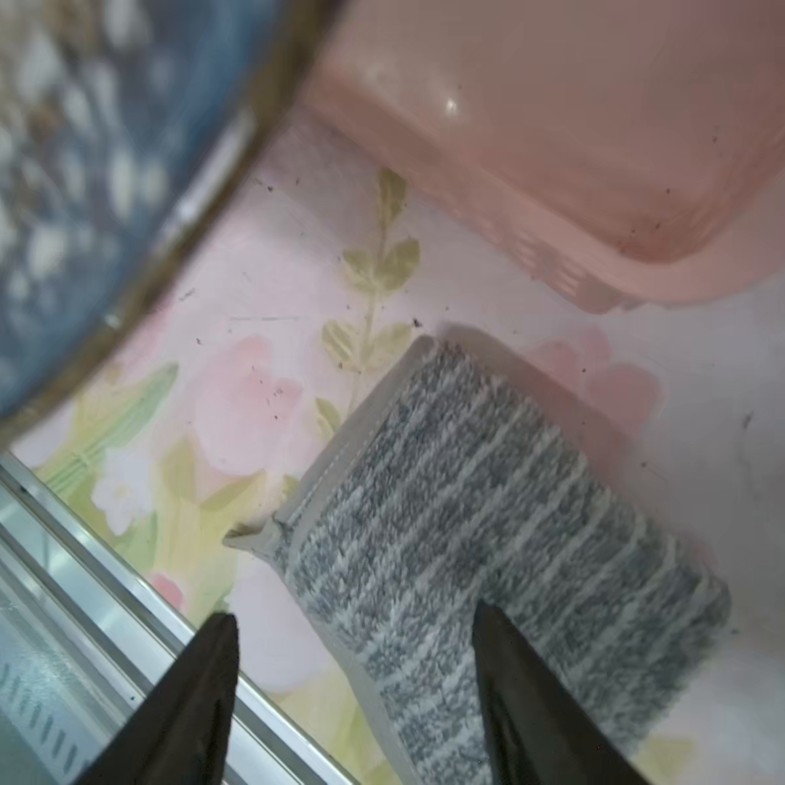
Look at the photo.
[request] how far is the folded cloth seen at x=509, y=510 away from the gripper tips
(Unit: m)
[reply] 0.066 metres
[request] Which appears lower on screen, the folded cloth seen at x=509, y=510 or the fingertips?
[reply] the fingertips
